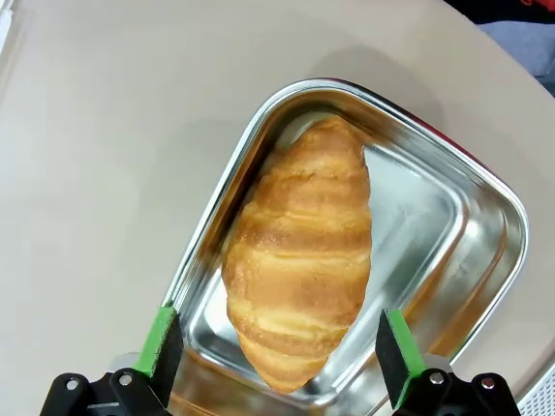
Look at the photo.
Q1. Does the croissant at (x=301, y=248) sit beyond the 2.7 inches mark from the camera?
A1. yes

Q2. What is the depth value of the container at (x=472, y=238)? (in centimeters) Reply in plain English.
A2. In this image, the depth of the container at (x=472, y=238) is roughly 15.9 centimeters.

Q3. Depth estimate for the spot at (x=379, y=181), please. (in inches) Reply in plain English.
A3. The spot at (x=379, y=181) has a depth from the camera of 6.7 inches.

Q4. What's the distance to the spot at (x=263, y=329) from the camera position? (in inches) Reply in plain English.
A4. The camera is separated from the spot at (x=263, y=329) by 5.8 inches.

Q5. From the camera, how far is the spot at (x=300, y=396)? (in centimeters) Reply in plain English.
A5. Looking through the camera, the spot at (x=300, y=396) is about 20.5 centimeters away.

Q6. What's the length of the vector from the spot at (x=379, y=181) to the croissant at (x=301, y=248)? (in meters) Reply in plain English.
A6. The actual distance between the spot at (x=379, y=181) and the croissant at (x=301, y=248) is close to 0.059 meters.

